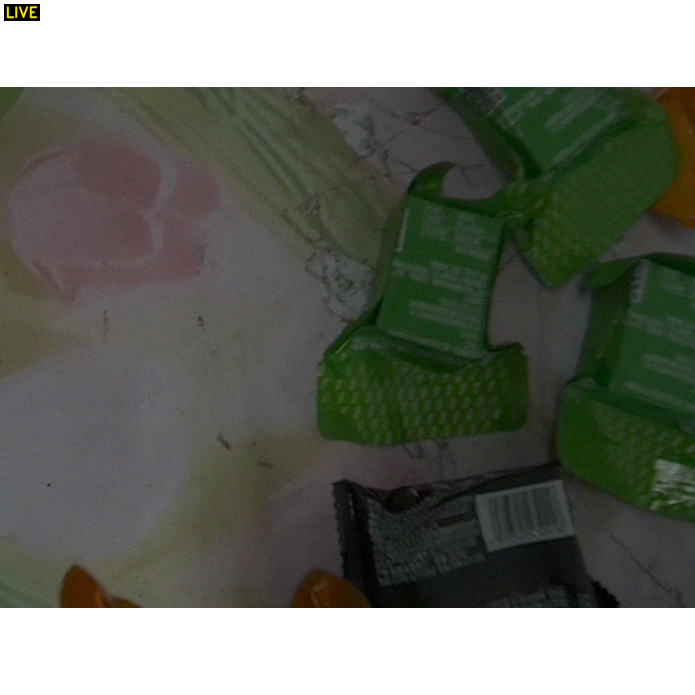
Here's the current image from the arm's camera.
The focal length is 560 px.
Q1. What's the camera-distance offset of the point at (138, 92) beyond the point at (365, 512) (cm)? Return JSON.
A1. {"estimate_cm": 2.4}

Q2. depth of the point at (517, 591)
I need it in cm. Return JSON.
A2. {"estimate_cm": 16.4}

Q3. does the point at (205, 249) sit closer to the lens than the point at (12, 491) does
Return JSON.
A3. {"estimate": false}

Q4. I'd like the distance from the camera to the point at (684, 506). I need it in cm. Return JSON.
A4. {"estimate_cm": 19.3}

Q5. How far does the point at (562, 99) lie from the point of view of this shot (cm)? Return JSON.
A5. {"estimate_cm": 19.5}

